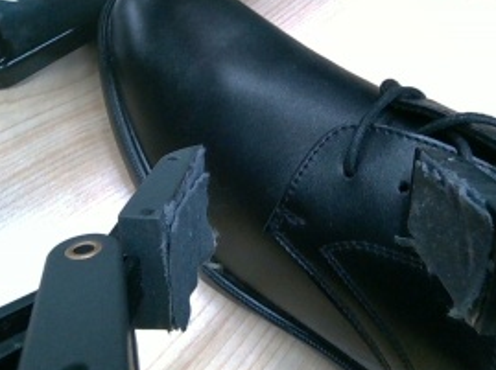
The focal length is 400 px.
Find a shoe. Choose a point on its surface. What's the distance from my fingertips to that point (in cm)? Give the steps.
Where the fingertips would meet: at (305, 178), depth ≈ 11.2 cm
Shoe: at (342, 203), depth ≈ 12.5 cm
Ahead = object depth − fingertip depth = 12.5 − 11.2 = 1.3 cm
Right of the fingertips ≈ 1.3 cm
Down from the fingertips ≈ 0.8 cm
Total distance = √(ahead² + right² + down²) = √(1.3² + 1.3² + 0.8²) = 2.0 cm
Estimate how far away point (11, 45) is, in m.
0.182
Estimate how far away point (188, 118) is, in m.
0.155
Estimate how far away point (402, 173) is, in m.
0.116
